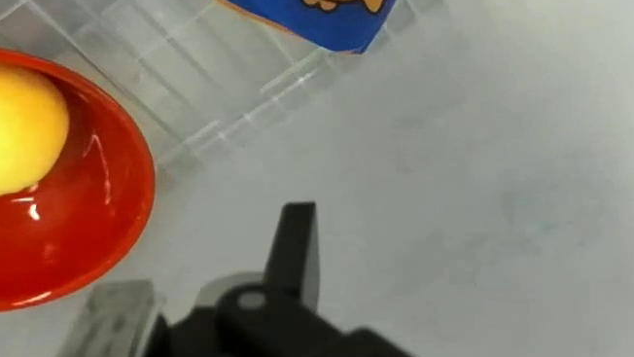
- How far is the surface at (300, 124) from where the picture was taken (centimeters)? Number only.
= 44.8
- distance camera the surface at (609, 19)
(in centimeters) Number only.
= 43.6
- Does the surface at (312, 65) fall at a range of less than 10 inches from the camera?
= no
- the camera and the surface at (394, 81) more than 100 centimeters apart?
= no
